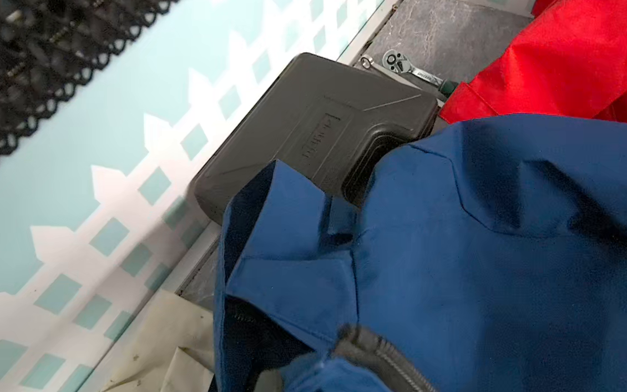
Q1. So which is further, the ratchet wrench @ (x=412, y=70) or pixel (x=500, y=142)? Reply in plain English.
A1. Of the ratchet wrench @ (x=412, y=70) and pixel (x=500, y=142), the more distant from the viewpoint is the ratchet wrench @ (x=412, y=70).

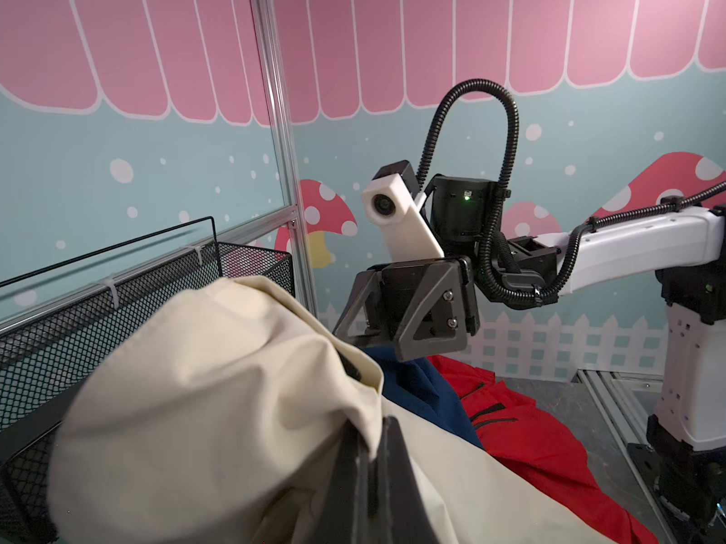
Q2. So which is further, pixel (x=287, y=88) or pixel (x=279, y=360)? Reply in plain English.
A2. Of pixel (x=287, y=88) and pixel (x=279, y=360), the more distant from the viewpoint is pixel (x=287, y=88).

